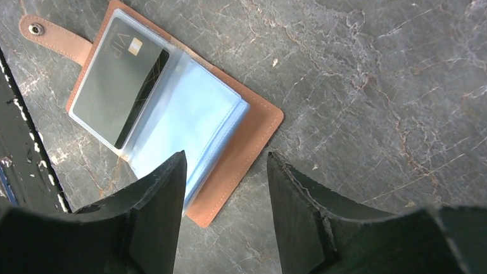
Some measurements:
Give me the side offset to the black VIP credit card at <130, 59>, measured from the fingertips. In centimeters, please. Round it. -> 7 to the left
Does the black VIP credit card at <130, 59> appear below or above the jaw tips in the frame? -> Above.
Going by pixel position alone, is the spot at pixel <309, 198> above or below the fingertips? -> Below.
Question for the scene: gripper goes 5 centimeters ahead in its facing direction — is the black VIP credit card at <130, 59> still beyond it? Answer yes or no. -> Yes.
